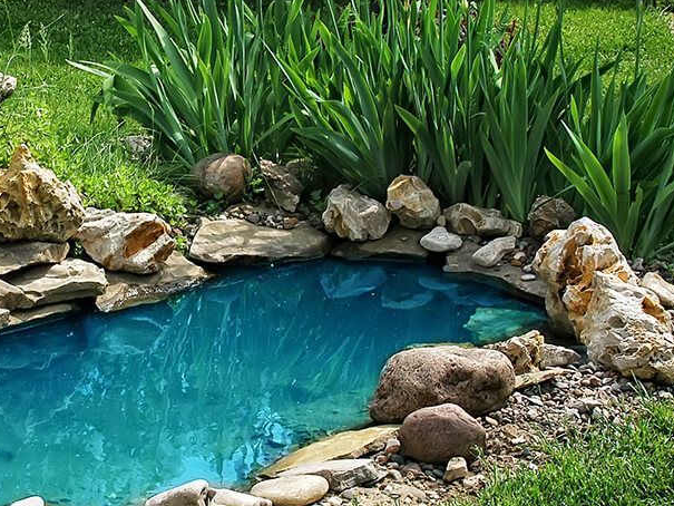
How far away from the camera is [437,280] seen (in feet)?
18.6

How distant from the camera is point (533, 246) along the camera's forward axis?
5.59m

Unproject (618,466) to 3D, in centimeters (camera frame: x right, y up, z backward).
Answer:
(77, -59, -390)

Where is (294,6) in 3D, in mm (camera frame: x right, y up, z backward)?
(-185, 1089, -5991)

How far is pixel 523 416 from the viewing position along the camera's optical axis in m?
4.28

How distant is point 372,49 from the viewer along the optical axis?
5665 mm

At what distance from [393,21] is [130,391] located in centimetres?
189

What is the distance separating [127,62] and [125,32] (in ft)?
3.44

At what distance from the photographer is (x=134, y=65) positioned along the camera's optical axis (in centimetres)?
662

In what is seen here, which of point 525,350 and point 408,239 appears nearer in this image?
point 525,350

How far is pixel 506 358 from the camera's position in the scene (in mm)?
4399

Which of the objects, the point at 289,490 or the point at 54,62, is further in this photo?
the point at 54,62

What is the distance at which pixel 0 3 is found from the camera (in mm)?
8246

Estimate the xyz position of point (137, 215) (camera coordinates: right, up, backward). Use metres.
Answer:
(-0.81, 0.15, -5.49)

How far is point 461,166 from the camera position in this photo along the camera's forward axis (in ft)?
18.5

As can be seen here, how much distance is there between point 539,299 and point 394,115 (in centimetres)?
96

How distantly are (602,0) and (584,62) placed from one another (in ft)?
7.02

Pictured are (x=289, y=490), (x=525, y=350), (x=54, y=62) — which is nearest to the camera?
(x=289, y=490)

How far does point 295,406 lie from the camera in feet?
15.4

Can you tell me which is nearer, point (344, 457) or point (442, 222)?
point (344, 457)

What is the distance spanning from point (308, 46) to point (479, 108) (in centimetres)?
88

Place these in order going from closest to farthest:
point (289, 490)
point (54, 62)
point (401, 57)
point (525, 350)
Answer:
point (289, 490)
point (525, 350)
point (401, 57)
point (54, 62)

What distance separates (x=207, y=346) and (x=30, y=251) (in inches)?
31.5
